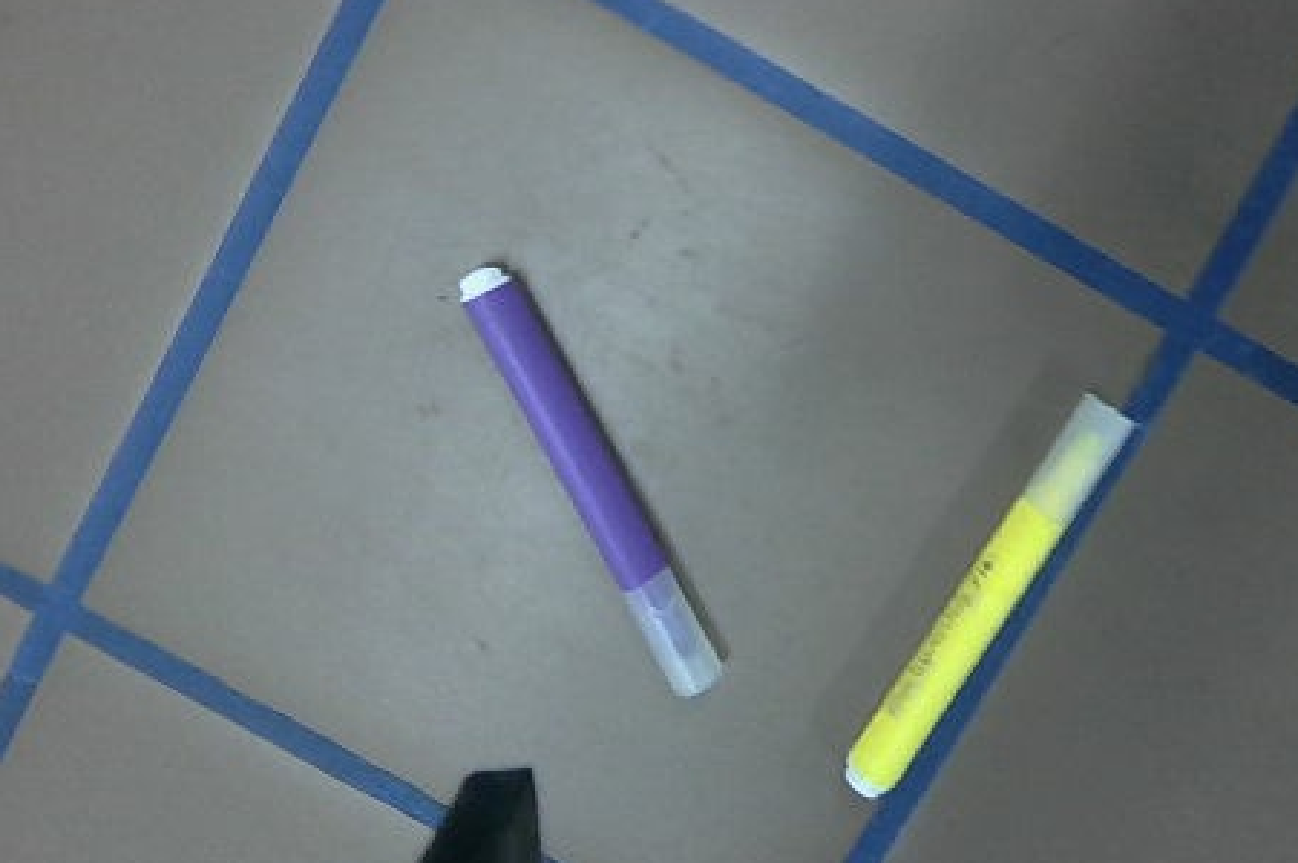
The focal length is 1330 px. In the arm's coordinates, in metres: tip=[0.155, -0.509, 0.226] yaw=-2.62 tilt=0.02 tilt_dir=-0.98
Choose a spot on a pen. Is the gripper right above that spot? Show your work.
Pen: at (496, 300)
Spot straight below the gripper: (885, 442)
Error right in the picture ≈ -0.106 m
Error up in the picture ≈ 0.045 m
Picture right, in the arm's axes = (cos(yaw), sin(yaw)) = (cos(-2.62), sin(-2.62)) = (-0.867, -0.498)
Picture up, in the arm's axes = (-sin(yaw), cos(yaw)) = (0.498, -0.867)
Move = error right × picture right + error up × picture up = -0.106 × (-0.867, -0.498) + 0.045 × (0.498, -0.867) = (0.114, 0.014) m
New position = tip + move = (0.155, -0.509) + (0.114, 0.014) = (0.269, -0.495) m
Distance to move = √(0.114² + 0.014²) = 0.115 m
Lined up (within 0.02 m)? 0.115 ≥ 0.02, so no
